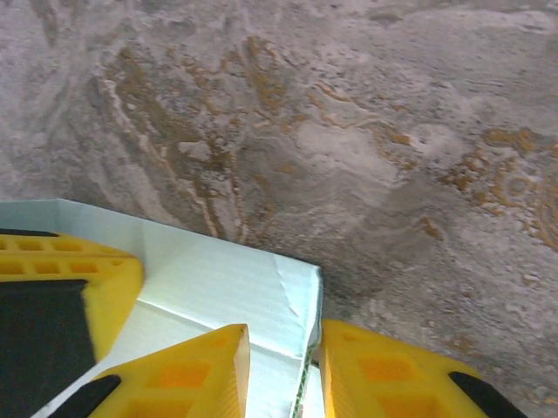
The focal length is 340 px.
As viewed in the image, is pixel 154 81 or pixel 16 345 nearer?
pixel 16 345

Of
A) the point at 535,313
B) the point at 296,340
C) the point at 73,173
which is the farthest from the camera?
the point at 73,173

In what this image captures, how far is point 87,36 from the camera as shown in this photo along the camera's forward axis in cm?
16.4

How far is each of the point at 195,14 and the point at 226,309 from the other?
0.405ft

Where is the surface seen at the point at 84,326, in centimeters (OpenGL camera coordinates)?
(-7.0, -4.2, -12.1)

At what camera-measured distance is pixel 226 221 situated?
14.1cm

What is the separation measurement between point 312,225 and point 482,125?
0.209 feet

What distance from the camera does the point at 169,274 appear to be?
15.2cm

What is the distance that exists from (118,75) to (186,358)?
0.460ft

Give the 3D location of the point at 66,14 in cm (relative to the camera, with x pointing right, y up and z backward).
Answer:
(-10.7, 9.8, -16.9)

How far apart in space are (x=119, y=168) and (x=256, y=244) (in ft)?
0.262

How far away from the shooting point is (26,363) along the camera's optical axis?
0.360 feet

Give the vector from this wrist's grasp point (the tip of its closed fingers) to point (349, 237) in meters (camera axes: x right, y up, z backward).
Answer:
(0.024, 0.025, -0.028)

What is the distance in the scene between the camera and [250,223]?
13.7cm

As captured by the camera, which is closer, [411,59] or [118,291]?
[411,59]

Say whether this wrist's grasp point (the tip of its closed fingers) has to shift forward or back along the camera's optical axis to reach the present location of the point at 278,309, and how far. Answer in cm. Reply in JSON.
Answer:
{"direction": "forward", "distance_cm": 3.9}

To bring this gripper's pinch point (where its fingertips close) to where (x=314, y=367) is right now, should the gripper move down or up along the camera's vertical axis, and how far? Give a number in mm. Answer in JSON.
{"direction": "down", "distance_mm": 25}

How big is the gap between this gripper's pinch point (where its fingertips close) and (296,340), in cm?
4.0

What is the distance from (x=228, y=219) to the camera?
5.53 inches

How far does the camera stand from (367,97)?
0.116 m

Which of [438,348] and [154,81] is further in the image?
[154,81]

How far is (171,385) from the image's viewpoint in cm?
7.0

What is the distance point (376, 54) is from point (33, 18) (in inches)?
7.15

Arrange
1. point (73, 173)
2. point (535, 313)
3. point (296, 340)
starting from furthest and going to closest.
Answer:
point (73, 173)
point (296, 340)
point (535, 313)

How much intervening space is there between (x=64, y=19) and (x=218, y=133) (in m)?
0.109

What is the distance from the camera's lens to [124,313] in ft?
0.464

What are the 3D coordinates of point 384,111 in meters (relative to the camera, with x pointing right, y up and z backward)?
(0.035, 0.033, -0.114)
